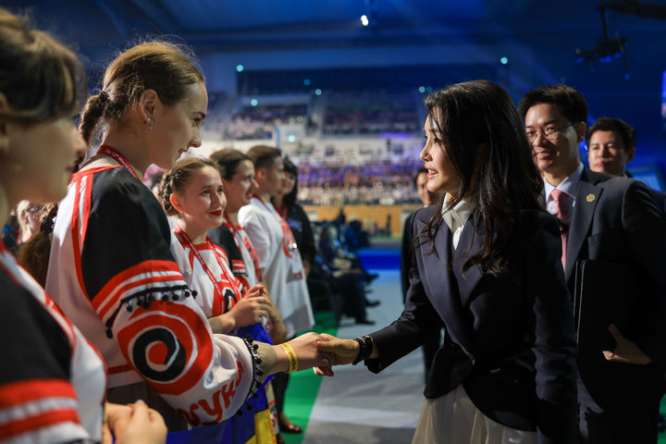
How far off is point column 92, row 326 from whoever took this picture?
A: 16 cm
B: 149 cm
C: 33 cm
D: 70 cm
B: 149 cm

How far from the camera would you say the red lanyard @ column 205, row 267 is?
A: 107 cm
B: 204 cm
B: 204 cm

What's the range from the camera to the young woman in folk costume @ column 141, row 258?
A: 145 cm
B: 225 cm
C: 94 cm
A: 145 cm

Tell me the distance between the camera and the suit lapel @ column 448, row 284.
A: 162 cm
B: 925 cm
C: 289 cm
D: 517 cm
A: 162 cm

